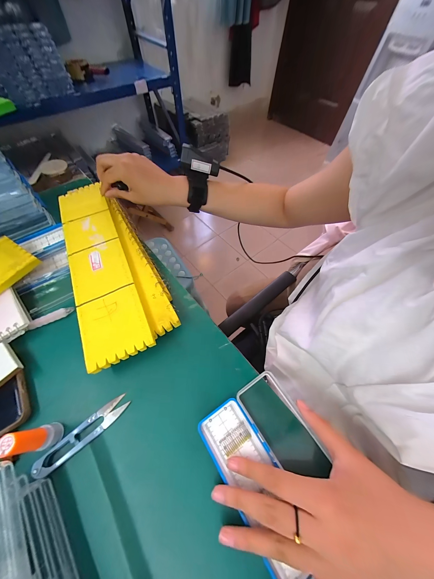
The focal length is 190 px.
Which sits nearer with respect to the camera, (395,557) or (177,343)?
(395,557)

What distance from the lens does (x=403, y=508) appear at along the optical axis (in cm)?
16.3

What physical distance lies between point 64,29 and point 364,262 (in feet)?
6.447

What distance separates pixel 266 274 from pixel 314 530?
1068 mm

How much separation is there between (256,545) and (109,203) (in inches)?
19.88

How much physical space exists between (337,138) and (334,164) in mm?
1663

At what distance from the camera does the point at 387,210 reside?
0.593ft

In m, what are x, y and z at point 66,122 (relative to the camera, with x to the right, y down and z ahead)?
(-1.029, -1.143, 1.331)

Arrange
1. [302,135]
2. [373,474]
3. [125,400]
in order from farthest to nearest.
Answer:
[302,135] → [125,400] → [373,474]

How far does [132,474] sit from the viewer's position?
0.209m

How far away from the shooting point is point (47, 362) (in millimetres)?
267

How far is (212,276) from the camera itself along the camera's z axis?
116.4 centimetres

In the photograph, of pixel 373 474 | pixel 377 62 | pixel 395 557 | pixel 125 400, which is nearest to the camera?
pixel 395 557

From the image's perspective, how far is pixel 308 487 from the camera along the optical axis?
0.576ft

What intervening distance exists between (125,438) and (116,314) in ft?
0.474

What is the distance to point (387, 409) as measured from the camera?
0.636 feet

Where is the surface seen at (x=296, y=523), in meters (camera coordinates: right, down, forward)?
(0.066, 0.195, 0.163)

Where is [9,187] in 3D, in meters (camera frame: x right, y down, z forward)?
(-0.340, -0.167, 0.319)

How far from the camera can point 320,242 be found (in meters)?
0.478

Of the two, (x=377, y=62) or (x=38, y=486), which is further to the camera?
(x=377, y=62)

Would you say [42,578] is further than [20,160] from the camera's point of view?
No

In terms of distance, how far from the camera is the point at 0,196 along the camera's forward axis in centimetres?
31.9

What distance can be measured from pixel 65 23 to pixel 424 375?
80.84 inches
